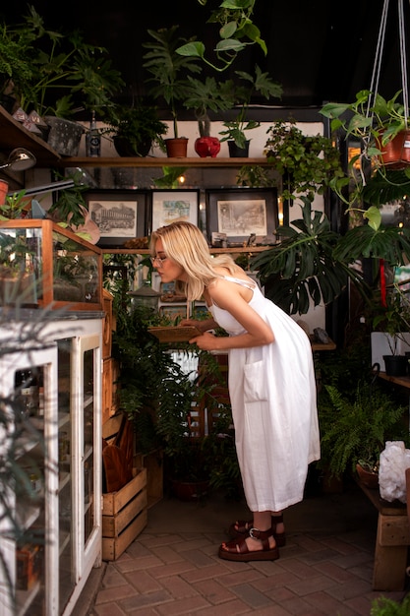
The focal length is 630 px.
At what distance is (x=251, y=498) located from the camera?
3.15 metres

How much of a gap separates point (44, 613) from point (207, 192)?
331 centimetres

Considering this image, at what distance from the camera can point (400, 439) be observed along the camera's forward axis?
10.5ft

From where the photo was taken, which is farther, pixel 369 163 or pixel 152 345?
pixel 369 163

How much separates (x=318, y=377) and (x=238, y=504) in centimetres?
100

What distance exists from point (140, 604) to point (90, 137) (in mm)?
3137

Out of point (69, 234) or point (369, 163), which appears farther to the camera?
point (369, 163)

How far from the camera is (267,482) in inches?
123

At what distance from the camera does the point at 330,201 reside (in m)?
4.95

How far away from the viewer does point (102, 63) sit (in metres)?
4.85

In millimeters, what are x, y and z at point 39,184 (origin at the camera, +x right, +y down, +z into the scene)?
(-1213, -906, 4656)

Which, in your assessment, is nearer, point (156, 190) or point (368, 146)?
point (368, 146)

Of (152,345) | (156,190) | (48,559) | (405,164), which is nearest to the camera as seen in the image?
(48,559)

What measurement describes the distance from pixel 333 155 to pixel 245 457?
2393 millimetres

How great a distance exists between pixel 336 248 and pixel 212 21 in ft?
4.61

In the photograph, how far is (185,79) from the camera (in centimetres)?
493

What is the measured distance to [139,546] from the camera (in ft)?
11.2

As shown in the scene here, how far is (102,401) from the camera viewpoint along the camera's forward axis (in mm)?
3270

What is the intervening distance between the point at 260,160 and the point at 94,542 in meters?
2.83

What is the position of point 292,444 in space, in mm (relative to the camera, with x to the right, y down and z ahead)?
(428, 667, 3104)

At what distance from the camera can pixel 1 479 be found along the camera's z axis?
0.92 metres

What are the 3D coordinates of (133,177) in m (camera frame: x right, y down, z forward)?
(-0.54, -0.97, 4.74)

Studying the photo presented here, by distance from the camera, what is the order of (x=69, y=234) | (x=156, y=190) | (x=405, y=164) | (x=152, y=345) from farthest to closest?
(x=156, y=190)
(x=152, y=345)
(x=405, y=164)
(x=69, y=234)
